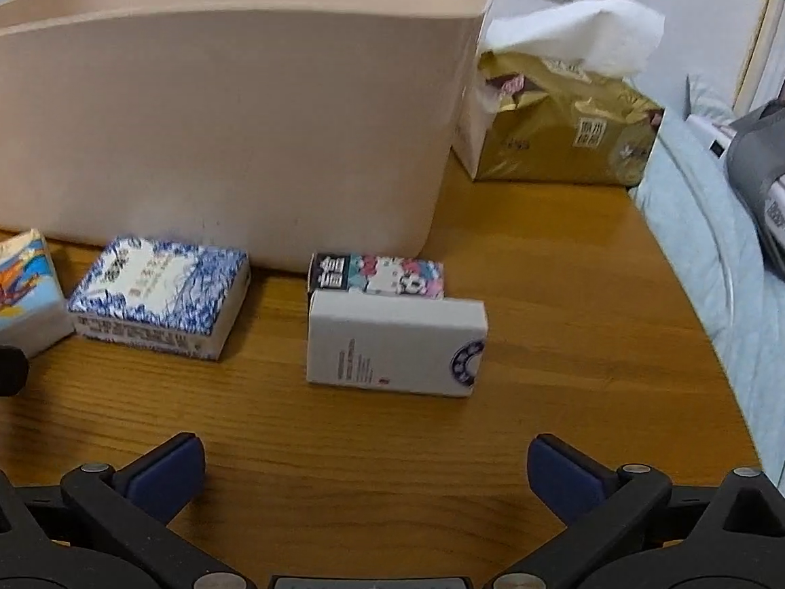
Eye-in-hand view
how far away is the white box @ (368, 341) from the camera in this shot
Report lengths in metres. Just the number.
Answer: 0.168
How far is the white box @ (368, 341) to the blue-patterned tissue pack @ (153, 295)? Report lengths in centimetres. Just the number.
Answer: 8.2
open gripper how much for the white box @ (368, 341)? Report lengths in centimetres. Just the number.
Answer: 3.4
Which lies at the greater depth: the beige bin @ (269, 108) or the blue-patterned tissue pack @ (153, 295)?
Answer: blue-patterned tissue pack
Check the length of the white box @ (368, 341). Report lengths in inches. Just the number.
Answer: 2.3
